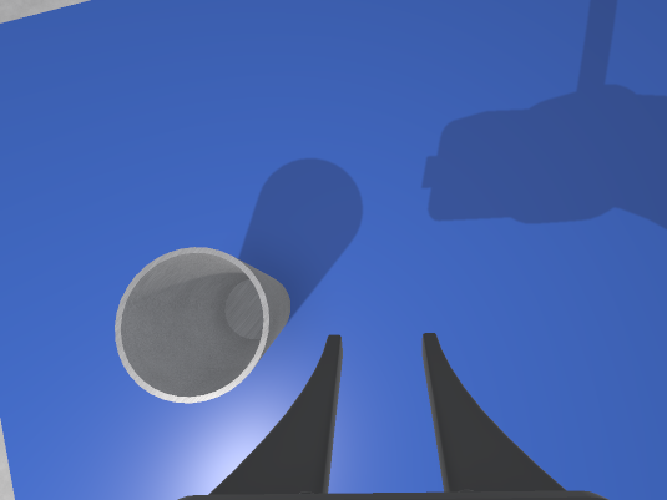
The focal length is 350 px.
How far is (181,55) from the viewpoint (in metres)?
0.321

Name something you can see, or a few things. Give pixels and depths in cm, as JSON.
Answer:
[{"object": "cup", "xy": [197, 323], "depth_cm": 25.4}]

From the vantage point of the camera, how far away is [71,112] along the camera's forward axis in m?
0.325

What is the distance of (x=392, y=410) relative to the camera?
10.85 inches

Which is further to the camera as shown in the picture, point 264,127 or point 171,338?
point 264,127

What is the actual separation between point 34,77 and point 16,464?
31.4 cm

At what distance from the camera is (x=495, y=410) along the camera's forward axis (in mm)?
268

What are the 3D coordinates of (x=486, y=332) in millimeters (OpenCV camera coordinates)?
(126, 67, 274)

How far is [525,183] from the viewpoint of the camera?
0.281m

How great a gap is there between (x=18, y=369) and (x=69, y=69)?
0.253 metres

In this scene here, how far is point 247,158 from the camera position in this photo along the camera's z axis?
0.306m

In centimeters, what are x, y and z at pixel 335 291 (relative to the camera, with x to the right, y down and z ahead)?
(0.4, 3.4, 28.9)

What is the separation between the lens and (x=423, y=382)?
275mm

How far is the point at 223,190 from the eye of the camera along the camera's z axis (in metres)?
0.306

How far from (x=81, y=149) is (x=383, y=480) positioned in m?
0.367

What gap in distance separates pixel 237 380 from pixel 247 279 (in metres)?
0.119
